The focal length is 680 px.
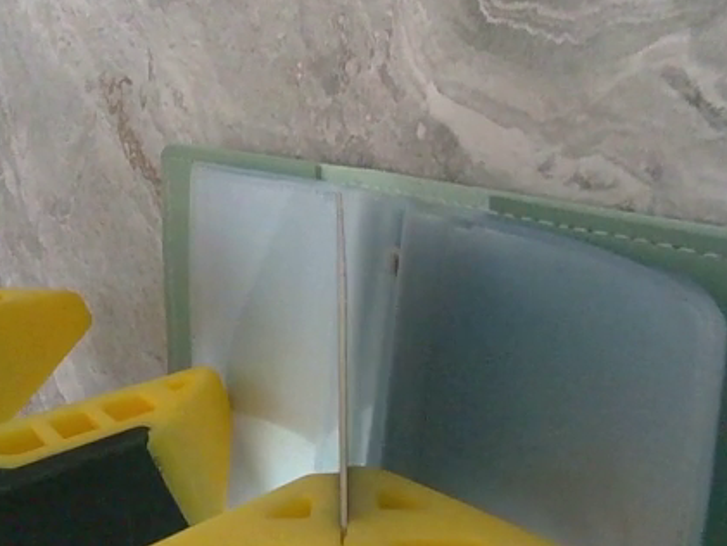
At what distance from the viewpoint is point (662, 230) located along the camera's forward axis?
9.3cm

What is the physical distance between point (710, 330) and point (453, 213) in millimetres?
46

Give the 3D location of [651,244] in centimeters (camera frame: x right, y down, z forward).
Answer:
(4.0, -0.4, 9.4)

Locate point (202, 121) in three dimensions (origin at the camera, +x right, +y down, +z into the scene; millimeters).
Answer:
(-44, -42, 184)

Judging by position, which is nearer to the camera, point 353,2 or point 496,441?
point 496,441

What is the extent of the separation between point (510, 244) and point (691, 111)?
32 millimetres

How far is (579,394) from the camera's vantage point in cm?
9.9

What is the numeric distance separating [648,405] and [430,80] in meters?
0.066

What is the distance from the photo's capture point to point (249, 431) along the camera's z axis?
16.2cm

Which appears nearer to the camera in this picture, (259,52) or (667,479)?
(667,479)

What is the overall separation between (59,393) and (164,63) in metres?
0.162

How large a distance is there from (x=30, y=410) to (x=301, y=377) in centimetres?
23.3

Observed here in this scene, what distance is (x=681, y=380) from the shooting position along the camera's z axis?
0.287 ft

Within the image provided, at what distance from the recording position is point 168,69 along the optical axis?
0.644 ft

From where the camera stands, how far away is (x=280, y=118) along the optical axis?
157mm

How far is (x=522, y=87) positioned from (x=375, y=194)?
0.114ft

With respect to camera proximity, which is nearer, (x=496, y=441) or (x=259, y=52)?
(x=496, y=441)

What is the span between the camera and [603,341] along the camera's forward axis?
0.096 metres

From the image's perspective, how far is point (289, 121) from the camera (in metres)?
0.155

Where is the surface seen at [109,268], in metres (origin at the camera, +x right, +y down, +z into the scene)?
(-0.091, -0.002, 0.239)

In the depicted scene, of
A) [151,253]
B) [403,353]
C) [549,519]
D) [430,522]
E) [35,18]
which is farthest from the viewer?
[35,18]

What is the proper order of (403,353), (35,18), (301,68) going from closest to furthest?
(403,353), (301,68), (35,18)

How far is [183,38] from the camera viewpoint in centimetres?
18.9
